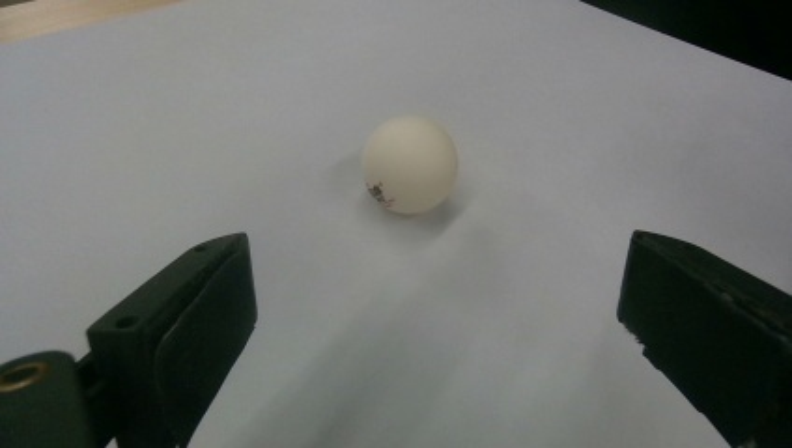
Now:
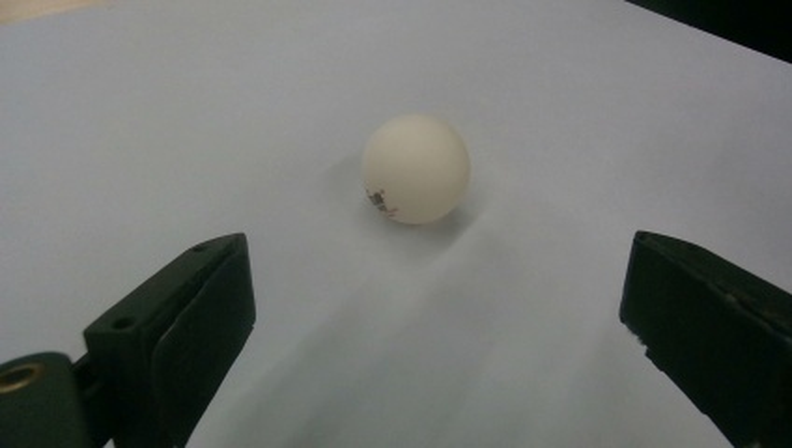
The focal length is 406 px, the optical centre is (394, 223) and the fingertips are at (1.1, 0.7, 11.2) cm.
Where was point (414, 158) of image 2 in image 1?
[409, 154]
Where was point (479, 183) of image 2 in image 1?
[466, 177]
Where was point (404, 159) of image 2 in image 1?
[399, 155]
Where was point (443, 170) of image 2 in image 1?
[435, 166]
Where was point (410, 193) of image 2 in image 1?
[405, 185]
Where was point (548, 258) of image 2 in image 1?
[533, 246]
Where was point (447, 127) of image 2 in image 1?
[438, 128]
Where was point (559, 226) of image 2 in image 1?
[543, 218]
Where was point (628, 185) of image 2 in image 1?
[608, 182]
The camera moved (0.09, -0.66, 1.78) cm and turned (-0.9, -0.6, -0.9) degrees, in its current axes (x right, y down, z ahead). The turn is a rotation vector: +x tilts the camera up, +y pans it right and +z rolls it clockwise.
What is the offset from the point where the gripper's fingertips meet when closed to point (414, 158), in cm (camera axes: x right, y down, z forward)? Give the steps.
Match in image 1: (409, 154)
Lens distortion: small
Without the rotation = (409, 154) rotated by (0.9, 0.6, 0.9) degrees = (414, 148)
Shift in y = 148 − 158 = -10 px
Pixels from centre = 148 − 223 = -75 px
Depth = (focal length × move down − pixels from centre × move ahead) ÷ shift = (406 × (-0.66) − (-75) × 1.78) ÷ (-10) = (-267.96 − (-133.5)) ÷ (-10) = -134.46 ÷ (-10) = 13.4 cm
Right of the camera = (x − centre x) × depth ÷ focal length = (414 − 394) × 13.4 ÷ 406 = 0.7 cm
Down from the camera = (y − centre y) × depth ÷ focal length = (158 − 223) × 13.4 ÷ 406 = -2.1 cm
From the fingertips = (right, down, depth) − fingertips = (0.7, -2.1, 13.4) − (1.1, 0.7, 11.2) = (-0.4, -2.8, 2.2) cm
If I closed now, would that point be between the fingertips? no
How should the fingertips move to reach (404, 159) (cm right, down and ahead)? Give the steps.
Match in image 1: (399, 155)
Lens distortion: small
Without the rotation = (399, 155) rotated by (0.9, 0.6, 0.9) degrees = (404, 149)
Shift in y = 149 − 159 = -10 px
Pixels from centre = 149 − 223 = -74 px
Depth = (focal length × move down − pixels from centre × move ahead) ÷ shift = (406 × (-0.66) − (-74) × 1.78) ÷ (-10) = (-267.96 − (-131.72)) ÷ (-10) = -136.24 ÷ (-10) = 13.6 cm
Right of the camera = (x − centre x) × depth ÷ focal length = (404 − 394) × 13.6 ÷ 406 = 0.3 cm
Down from the camera = (y − centre y) × depth ÷ focal length = (159 − 223) × 13.6 ÷ 406 = -2.1 cm
From the fingertips = (right, down, depth) − fingertips = (0.3, -2.1, 13.6) − (1.1, 0.7, 11.2) = (-0.8, -2.8, 2.4) cm
If I closed now, would that point be between the fingertips? no
